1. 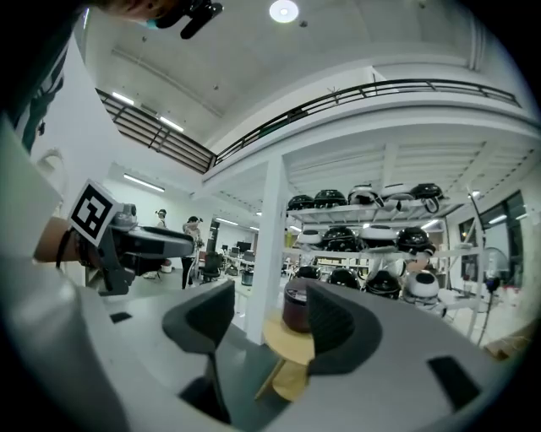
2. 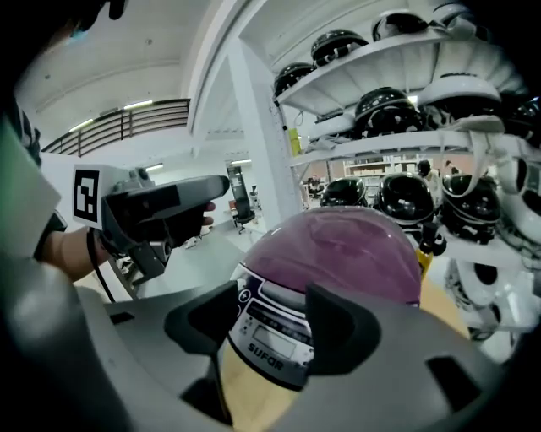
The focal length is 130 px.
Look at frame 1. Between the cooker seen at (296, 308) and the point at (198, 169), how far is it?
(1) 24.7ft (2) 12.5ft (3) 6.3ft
2
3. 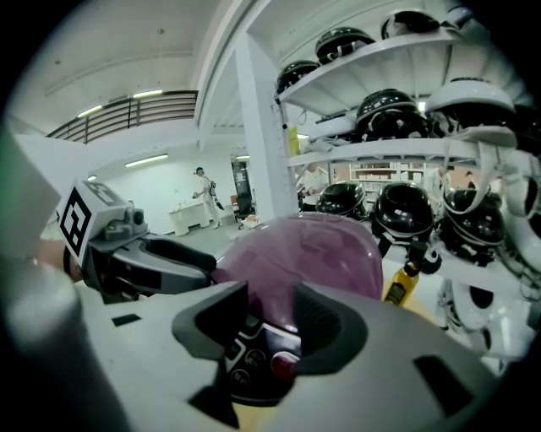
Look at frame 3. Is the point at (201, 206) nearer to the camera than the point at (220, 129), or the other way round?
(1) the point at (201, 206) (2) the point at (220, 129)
2
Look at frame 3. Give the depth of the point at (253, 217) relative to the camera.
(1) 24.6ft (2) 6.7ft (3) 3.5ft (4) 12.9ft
2
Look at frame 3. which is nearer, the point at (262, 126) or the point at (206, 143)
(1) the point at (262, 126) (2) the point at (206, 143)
1
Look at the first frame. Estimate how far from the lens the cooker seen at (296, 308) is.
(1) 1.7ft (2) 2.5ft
1
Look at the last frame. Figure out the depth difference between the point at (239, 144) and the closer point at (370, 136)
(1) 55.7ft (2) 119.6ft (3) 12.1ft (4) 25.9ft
3
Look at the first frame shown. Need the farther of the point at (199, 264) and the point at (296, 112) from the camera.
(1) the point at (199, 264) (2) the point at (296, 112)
1
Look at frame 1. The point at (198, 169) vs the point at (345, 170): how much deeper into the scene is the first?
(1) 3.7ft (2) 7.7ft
1
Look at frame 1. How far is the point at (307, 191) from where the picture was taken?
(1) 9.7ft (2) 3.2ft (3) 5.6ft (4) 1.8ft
1
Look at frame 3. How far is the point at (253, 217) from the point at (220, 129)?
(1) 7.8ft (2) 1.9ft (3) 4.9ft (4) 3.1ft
1
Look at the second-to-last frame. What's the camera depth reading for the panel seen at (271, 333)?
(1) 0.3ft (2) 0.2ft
1
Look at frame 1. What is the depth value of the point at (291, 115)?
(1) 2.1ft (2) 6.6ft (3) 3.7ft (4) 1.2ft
2
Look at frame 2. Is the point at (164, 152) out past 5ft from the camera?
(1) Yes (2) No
1
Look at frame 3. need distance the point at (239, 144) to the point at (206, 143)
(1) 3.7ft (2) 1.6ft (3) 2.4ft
1
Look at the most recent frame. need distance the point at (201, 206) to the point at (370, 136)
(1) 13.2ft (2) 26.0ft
1
